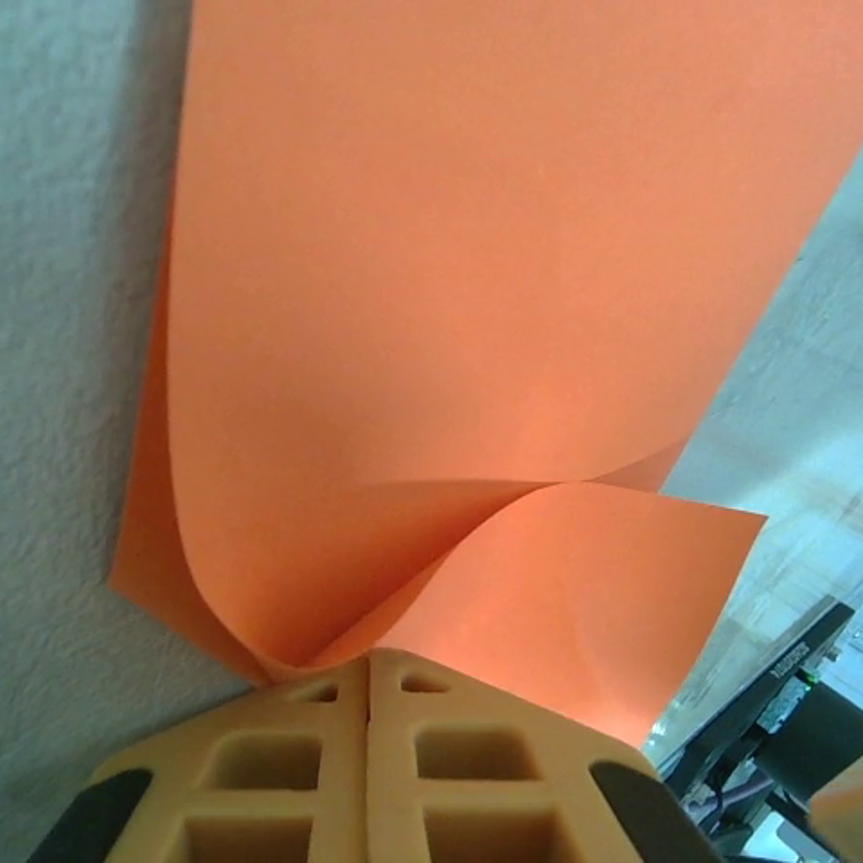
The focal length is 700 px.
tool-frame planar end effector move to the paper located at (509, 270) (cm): right: 1.5 / up: 5.5
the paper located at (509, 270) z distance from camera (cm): 7.2
